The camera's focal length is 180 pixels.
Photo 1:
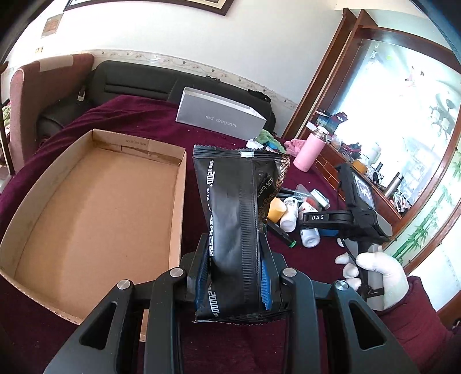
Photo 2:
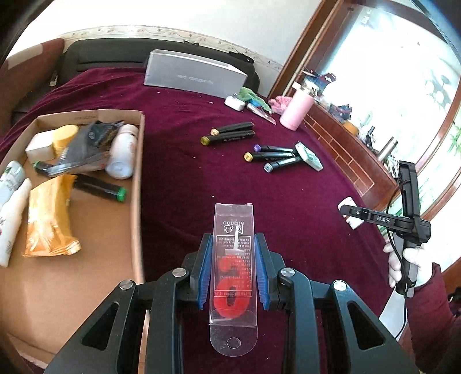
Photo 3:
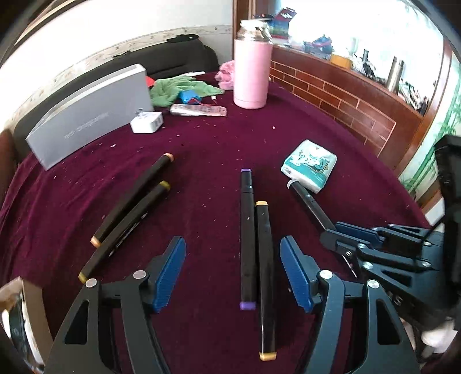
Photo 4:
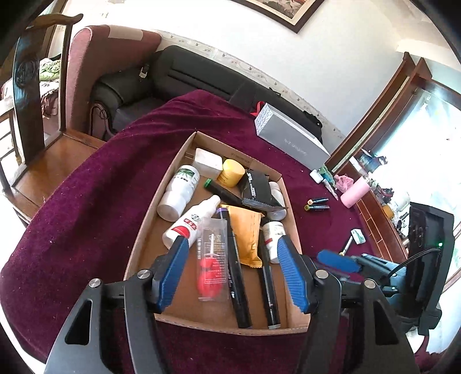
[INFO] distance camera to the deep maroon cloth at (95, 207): 15.1 centimeters.
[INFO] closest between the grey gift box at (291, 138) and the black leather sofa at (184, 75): The grey gift box.
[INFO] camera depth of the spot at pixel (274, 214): 29.1 centimeters.
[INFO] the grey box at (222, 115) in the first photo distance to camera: 51.1 centimeters.
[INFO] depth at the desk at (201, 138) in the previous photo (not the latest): 25.7 centimeters.
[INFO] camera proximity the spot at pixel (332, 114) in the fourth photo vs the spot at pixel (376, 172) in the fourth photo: The spot at pixel (376, 172) in the fourth photo.
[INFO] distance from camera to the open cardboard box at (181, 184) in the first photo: 24.8 centimeters.
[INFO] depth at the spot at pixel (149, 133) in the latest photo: 26.9 centimeters.
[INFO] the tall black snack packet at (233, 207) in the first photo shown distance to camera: 9.3 centimeters.
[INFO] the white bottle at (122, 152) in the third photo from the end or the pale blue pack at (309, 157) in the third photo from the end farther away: The pale blue pack.
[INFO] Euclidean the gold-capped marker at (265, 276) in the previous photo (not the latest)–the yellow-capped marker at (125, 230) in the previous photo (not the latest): 13.8 centimeters.
